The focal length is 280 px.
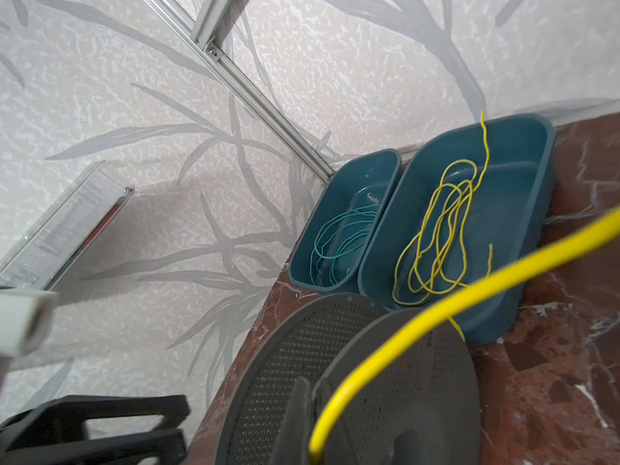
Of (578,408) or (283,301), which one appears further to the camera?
(283,301)

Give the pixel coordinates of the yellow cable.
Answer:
(483, 289)

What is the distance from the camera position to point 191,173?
58.9 cm

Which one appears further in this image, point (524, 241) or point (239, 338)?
point (239, 338)

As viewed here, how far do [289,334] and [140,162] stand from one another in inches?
19.51

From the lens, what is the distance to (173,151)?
569 millimetres

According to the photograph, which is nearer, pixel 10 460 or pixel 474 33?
pixel 10 460

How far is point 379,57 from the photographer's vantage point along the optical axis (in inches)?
17.11

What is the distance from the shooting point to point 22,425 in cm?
16.2

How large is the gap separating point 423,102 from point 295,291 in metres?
0.39

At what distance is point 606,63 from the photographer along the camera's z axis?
0.31m

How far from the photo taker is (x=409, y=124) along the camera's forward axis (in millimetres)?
510

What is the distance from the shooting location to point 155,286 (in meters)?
0.56

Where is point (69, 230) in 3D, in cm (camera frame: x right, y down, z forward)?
(-33.3, -0.3, 39.1)

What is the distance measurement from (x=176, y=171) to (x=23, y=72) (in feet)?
0.84

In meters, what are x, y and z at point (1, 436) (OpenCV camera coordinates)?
(-0.169, 0.105, 0.154)

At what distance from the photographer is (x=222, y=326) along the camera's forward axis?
2.070ft

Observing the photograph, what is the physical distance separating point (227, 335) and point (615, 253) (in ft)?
2.07
